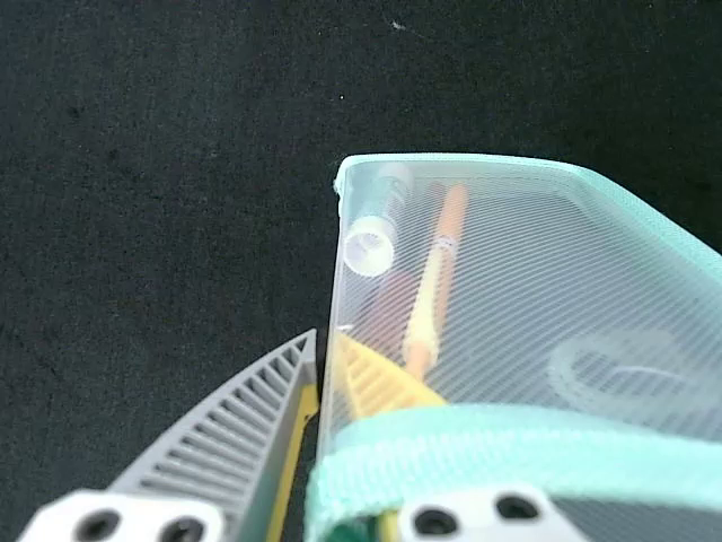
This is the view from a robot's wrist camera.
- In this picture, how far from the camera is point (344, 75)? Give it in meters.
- The z-distance from the camera to point (344, 75) is 0.231 meters.
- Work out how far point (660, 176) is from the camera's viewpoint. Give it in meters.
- Point (660, 176) sits 0.237 meters from the camera.
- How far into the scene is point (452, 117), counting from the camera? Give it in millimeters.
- Along the camera's viewing axis, point (452, 117) is 233 millimeters out.
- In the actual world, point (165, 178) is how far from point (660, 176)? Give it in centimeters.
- Point (660, 176) lies at a distance from point (165, 178) of about 22.7 centimeters.
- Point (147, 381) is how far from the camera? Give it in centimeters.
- The z-distance from the camera to point (147, 381) is 24.2 centimeters.
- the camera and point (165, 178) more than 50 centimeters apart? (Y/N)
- N
